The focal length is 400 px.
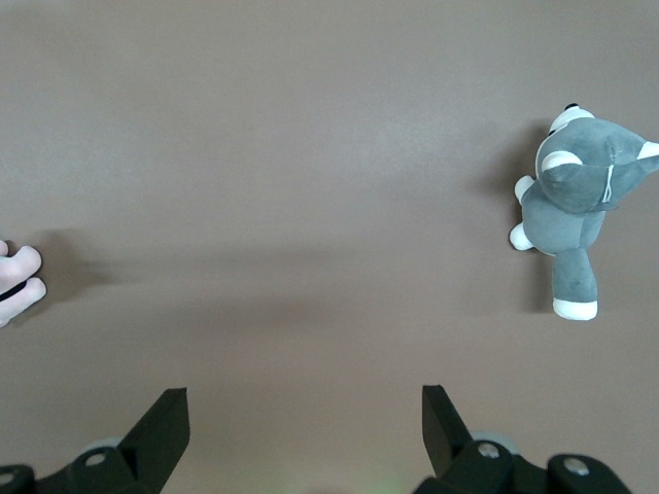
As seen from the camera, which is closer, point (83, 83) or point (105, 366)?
point (83, 83)

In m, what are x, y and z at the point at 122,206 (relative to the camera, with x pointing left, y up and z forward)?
(0.337, 0.068, 0.636)

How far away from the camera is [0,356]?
2.245ft

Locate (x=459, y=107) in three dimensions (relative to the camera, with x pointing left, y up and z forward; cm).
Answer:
(-19.0, 21.0, 59.1)

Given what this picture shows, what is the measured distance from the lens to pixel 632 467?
66.1cm

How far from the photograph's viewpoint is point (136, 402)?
0.686 metres

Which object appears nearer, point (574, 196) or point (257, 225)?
point (574, 196)

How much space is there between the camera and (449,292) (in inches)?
24.92

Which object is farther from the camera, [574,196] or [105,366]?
[105,366]

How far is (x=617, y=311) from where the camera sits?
62.4 cm

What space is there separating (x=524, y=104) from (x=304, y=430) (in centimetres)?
63.0

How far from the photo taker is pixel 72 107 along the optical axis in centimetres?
61.5

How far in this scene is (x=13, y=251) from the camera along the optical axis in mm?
653

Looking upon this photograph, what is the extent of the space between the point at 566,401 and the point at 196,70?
792 mm

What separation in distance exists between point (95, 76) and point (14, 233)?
0.950ft

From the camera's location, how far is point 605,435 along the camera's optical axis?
65.5cm

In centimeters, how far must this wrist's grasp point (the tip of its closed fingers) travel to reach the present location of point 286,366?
52.3

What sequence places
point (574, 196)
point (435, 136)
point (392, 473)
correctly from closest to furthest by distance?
point (574, 196)
point (435, 136)
point (392, 473)

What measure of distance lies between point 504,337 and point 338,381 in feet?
0.916

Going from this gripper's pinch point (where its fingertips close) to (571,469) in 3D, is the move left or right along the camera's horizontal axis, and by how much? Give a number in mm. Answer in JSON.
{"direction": "right", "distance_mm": 67}

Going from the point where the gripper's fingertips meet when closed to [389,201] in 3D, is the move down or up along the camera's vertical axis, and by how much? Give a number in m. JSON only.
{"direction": "up", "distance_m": 0.133}

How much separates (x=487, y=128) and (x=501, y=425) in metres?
0.484

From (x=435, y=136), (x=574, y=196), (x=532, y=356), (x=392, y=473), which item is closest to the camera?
(x=574, y=196)

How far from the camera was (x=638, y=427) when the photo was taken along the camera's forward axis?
651 millimetres

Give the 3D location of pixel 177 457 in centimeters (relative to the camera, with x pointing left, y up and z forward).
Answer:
(5.4, -7.3, 13.7)

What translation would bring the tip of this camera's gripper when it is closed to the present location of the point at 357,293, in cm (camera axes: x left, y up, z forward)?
(-5.2, -1.3, 47.6)

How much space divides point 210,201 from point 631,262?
0.664 meters
